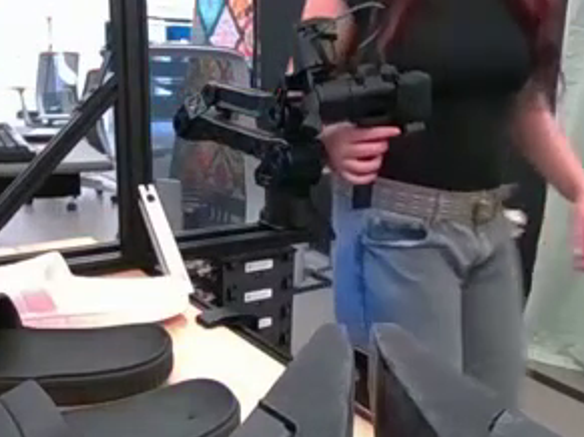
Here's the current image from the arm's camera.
From the camera's viewpoint, the farther of the black frame post at (129, 65) and the person at (456, 103) is the person.
A straight line from the black frame post at (129, 65) to the person at (456, 103) would be 50.0 cm long.
Of the spot at pixel (57, 373) and the spot at pixel (572, 43), the more distant from the viewpoint is the spot at pixel (572, 43).
Seen from the camera, the spot at pixel (428, 235) lies at a depth of 105.5 cm.
The depth at the spot at pixel (532, 335) is 263.3 cm.
The spot at pixel (386, 199) is at a depth of 105.4 cm.
